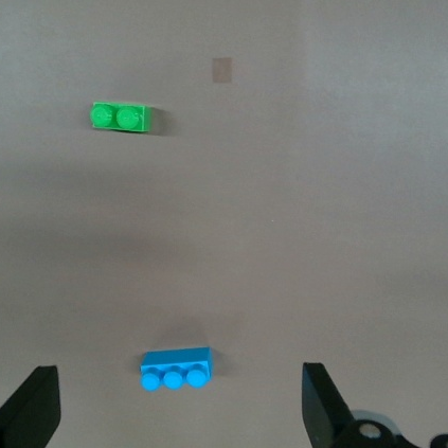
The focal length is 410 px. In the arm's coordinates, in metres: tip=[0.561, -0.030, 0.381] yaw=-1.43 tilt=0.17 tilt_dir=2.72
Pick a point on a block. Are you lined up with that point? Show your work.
Block: at (174, 368)
Going straight down, the gripper lands at: (227, 195)
Offset right in the picture ≈ -0.073 m
Offset up in the picture ≈ -0.232 m
Picture right, in the arm's axes = (cos(yaw), sin(yaw)) = (cos(-1.43), sin(-1.43)) = (0.140, -0.990)
Picture up, in the arm's axes = (-sin(yaw), cos(yaw)) = (0.990, 0.140)
Move = offset right × picture right + offset up × picture up = -0.073 × (0.140, -0.990) + (-0.232) × (0.990, 0.140) = (-0.240, 0.040) m
Goal = tip + move = (0.561, -0.030) + (-0.240, 0.040) = (0.321, 0.010) m
Length of the move = √((-0.240)² + 0.040²) = 0.243 m
Lined up (within 0.02 m)? 0.243 ≥ 0.02, so no
